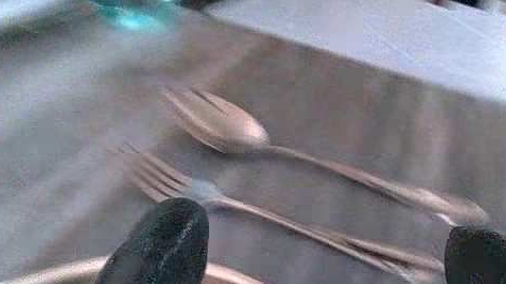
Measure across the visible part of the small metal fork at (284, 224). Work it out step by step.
True size ≈ 17.5 cm
Endpoints: (125, 166), (438, 282)
Size in pixels = √((438 - 125)² + (282 - 166)²) = 334 px
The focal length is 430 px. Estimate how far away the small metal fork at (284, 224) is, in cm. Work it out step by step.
Depth = focal length · true size / size in pixels = 430 · 17.5 / 334 = 22.5 cm
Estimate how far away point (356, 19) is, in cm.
43.9
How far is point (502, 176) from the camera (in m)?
0.265
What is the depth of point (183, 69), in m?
0.328
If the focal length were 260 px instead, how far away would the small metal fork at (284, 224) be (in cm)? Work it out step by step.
Depth = focal length · true size / size in pixels = 260 · 17.5 / 334 = 13.6 cm
